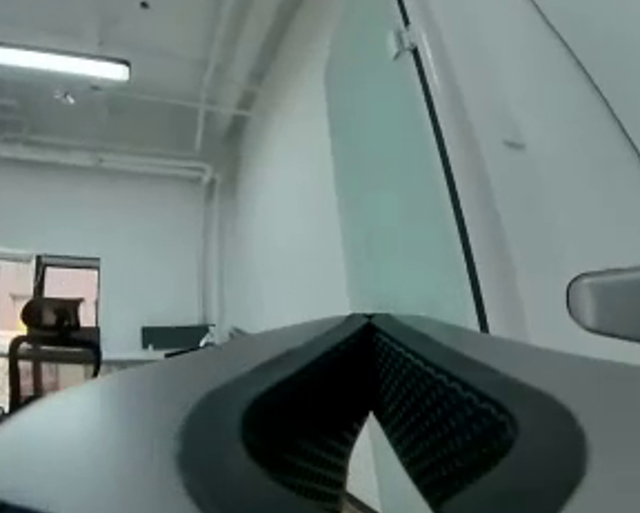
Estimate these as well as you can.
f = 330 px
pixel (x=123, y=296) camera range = 3.9m.
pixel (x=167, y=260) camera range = 4.1m.
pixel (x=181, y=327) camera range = 3.9m.
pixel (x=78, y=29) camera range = 2.5m.
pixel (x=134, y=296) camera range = 3.9m.
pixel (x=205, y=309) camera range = 4.2m.
